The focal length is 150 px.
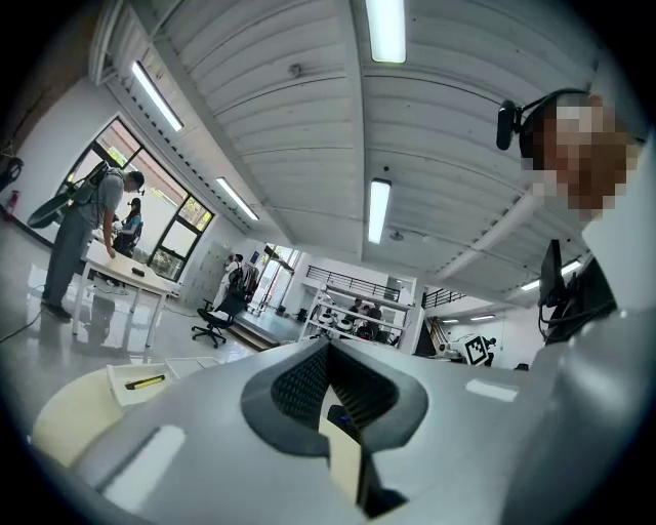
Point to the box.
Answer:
[128, 398]

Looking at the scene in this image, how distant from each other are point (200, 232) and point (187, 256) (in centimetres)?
77.5

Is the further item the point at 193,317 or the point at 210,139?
the point at 193,317

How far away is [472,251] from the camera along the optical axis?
1999 mm

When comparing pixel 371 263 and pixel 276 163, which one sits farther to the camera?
pixel 371 263

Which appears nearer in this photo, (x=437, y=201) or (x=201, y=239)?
(x=437, y=201)

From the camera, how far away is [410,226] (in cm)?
226.0

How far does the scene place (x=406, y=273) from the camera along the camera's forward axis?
341.8 cm

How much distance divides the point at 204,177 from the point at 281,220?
2.160 meters

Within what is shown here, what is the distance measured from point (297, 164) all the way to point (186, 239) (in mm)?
3678

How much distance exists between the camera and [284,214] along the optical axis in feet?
10.950

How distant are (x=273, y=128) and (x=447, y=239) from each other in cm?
297.4

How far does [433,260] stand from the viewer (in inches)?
113.24

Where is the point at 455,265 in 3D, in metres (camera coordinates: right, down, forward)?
(2.435, 0.085, 2.460)

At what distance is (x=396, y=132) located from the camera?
3.750 ft

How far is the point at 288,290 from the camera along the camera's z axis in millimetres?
5547

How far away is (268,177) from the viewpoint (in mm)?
2337

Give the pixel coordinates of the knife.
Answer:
(146, 381)

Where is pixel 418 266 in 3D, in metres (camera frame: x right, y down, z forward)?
(2.121, 0.128, 3.313)
